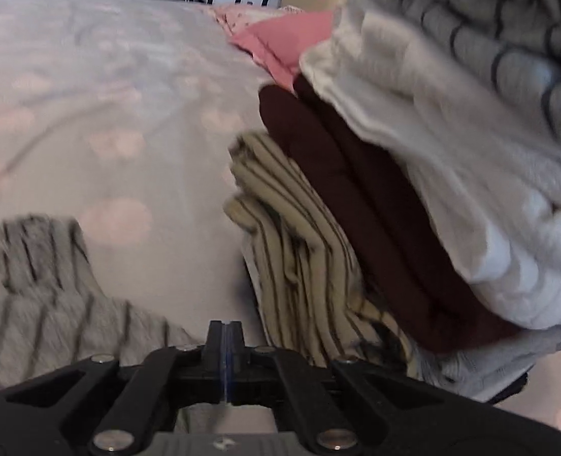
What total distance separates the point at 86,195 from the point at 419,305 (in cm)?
33.1

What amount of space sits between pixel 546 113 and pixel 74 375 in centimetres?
14.8

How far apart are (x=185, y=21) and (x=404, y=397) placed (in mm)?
1178

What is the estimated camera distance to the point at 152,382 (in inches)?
2.90

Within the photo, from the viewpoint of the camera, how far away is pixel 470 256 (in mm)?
139

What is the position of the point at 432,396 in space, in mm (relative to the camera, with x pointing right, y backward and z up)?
(33, -70, -35)

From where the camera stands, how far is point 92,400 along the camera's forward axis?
0.066 m

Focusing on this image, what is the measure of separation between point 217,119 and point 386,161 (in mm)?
418

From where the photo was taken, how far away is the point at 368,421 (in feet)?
0.219

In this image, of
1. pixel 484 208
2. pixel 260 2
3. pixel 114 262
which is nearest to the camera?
pixel 484 208

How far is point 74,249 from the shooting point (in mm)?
274

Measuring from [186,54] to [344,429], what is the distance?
850mm

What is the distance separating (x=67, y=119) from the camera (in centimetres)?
44.6

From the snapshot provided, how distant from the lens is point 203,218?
1.289 feet

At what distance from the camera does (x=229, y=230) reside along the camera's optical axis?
392 millimetres

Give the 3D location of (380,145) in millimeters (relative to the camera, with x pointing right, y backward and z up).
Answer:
(52, -190, 43)

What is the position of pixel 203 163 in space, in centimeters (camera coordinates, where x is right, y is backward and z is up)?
(-9.5, -46.6, 8.1)

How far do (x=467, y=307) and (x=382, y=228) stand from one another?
0.061 meters

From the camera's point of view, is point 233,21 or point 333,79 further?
point 233,21

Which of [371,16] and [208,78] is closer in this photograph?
[371,16]

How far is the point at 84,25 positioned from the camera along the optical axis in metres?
0.784

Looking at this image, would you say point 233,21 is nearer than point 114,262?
No

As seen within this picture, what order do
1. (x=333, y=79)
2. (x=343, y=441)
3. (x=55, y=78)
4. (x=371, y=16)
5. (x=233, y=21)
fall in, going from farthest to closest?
(x=233, y=21)
(x=55, y=78)
(x=333, y=79)
(x=371, y=16)
(x=343, y=441)
